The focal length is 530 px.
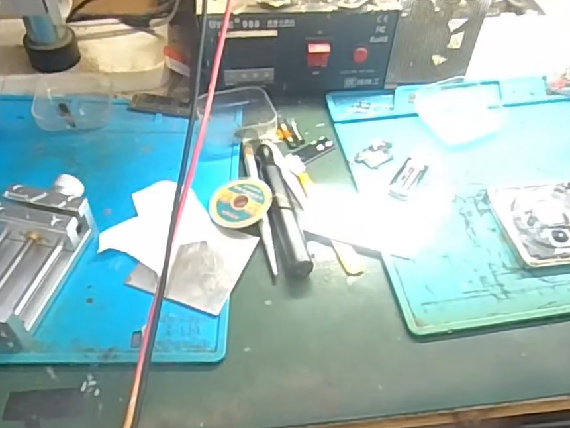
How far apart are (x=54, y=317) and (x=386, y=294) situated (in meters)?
0.211

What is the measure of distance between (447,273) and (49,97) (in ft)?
1.180

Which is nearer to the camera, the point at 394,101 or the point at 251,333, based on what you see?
the point at 251,333

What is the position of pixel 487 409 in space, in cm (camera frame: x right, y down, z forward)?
(11.8, 11.3, 30.6)

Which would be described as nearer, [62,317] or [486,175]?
[62,317]

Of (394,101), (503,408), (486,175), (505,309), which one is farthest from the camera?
(394,101)

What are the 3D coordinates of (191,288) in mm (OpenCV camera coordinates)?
(-61, 48, 343)

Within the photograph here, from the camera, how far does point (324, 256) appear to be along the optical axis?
368 millimetres

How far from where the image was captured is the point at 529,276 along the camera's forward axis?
1.165ft

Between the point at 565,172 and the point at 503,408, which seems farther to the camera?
the point at 565,172

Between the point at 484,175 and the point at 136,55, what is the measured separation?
1.060 feet

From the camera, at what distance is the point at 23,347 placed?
313 mm

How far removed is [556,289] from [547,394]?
0.250 feet

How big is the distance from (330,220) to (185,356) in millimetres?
141

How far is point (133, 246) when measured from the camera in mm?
364

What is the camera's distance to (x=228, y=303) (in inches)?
13.32

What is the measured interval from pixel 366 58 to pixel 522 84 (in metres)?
0.161

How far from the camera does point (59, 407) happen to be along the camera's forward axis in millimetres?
294

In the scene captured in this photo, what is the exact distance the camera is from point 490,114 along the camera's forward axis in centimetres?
45.8

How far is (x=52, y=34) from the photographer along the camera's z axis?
1.501ft

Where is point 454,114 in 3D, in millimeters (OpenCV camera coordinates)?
(149, -87, 463)

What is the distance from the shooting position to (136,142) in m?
0.437

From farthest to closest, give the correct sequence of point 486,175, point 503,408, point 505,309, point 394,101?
1. point 394,101
2. point 486,175
3. point 505,309
4. point 503,408
